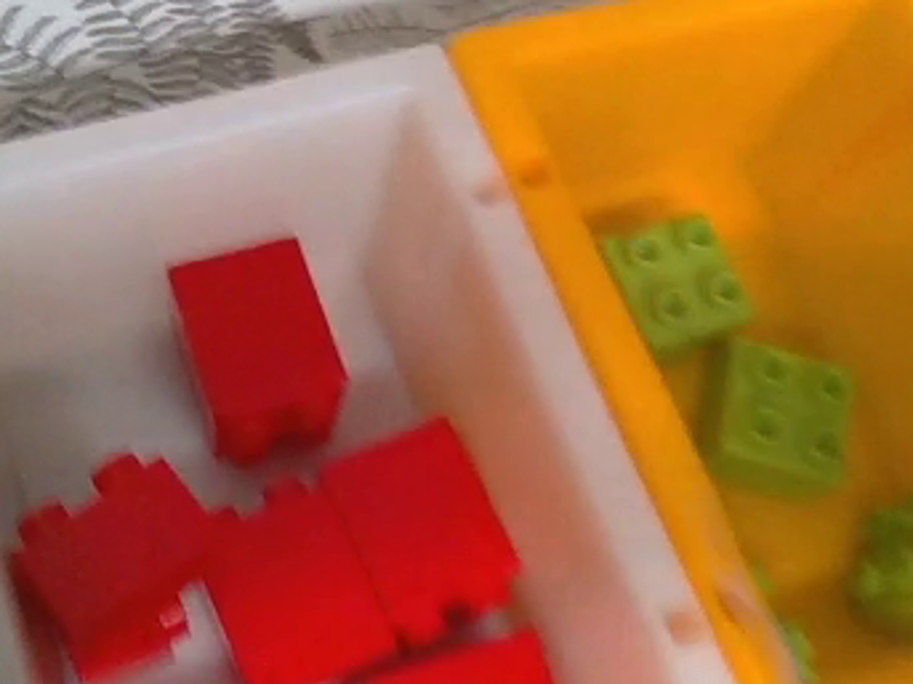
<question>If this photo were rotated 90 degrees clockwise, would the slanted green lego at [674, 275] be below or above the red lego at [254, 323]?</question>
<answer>below</answer>
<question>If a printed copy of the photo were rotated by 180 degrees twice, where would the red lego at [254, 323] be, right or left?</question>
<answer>left</answer>
